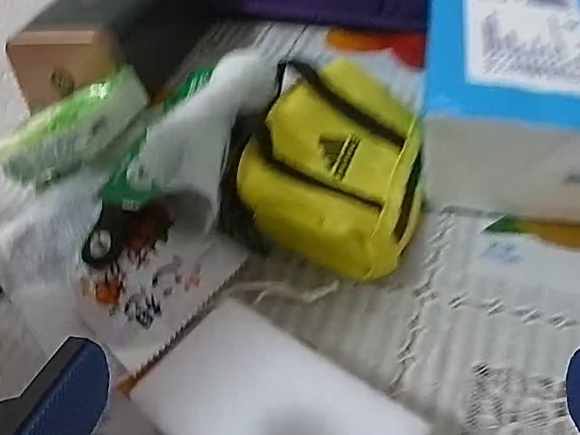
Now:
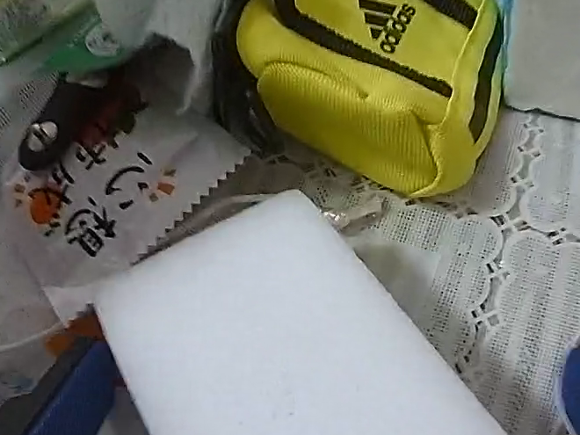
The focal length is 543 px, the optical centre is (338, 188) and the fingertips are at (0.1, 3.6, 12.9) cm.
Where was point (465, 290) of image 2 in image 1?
[394, 340]
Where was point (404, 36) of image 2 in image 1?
[351, 163]
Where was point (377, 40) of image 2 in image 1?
[331, 170]
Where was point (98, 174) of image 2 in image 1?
[145, 271]
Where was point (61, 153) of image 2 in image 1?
[116, 256]
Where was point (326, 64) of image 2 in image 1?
[296, 197]
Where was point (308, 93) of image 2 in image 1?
[285, 220]
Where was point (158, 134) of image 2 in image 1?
[185, 242]
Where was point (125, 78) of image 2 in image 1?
[156, 202]
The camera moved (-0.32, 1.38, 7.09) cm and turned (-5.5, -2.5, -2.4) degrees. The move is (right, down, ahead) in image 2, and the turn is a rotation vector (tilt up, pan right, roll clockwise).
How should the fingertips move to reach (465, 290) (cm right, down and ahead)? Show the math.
Match in image 1: (394, 340)
Lens distortion: small
Corrected for the turn = (394, 340) rotated by (5.5, 2.5, 2.4) degrees = (411, 288)
Disparity in x = 411 - 465 = -54 px
Pixels from centre = 411 - 338 = 73 px
Depth = (focal length × move right - pixels from centre × move ahead) / disparity = (543 × (-0.32) - 73 × 7.09) / (-54) = (-173.76 - 517.57) / (-54) = -691.33 / (-54) = 12.8 cm
Right of the camera = (x - centre x) × depth / focal length = (465 - 338) × 12.8 / 543 = 3.0 cm
Down from the camera = (y - centre y) × depth / focal length = (290 - 188) × 12.8 / 543 = 2.4 cm
From the fingertips = (right, down, depth) - fingertips = (3.0, 2.4, 12.8) - (0.1, 3.6, 12.9) = (2.9, -1.2, -0.1) cm
Between the fingers? maybe
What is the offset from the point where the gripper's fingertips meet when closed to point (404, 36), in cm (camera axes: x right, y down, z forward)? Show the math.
Match in image 1: (351, 163)
Lens distortion: too large to triangulate
Estimated depth ≈ 16.0 cm
Right of the camera = (x - centre x) × depth / focal length = (404 - 338) × 16.0 / 543 = 1.9 cm
Down from the camera = (y - centre y) × depth / focal length = (36 - 188) × 16.0 / 543 = -4.5 cm
From the fingertips = (right, down, depth) - fingertips = (1.9, -4.5, 16.0) - (0.1, 3.6, 12.9) = (1.8, -8.1, 3.1) cm
Between the fingers? no
